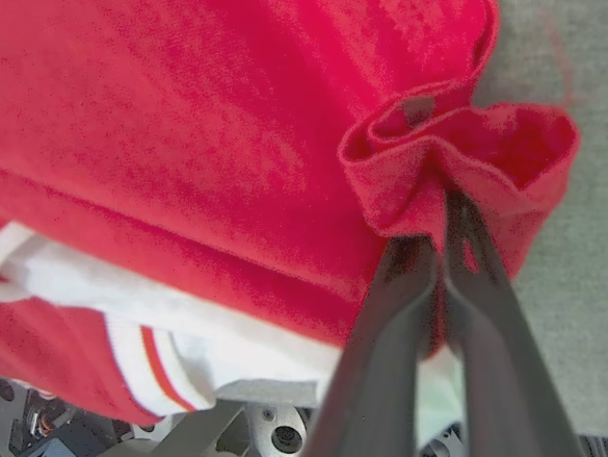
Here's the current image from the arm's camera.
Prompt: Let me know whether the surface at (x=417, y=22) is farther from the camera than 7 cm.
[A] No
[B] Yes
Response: [B] Yes

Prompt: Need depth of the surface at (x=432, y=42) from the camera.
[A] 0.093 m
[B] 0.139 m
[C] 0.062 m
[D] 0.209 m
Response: [A] 0.093 m

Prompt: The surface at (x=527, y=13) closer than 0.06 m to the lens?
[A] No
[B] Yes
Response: [A] No

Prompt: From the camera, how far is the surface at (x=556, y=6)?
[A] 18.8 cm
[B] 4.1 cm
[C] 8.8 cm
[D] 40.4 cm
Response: [C] 8.8 cm

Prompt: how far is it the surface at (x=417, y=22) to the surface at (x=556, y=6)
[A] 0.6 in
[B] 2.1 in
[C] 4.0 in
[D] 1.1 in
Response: [D] 1.1 in

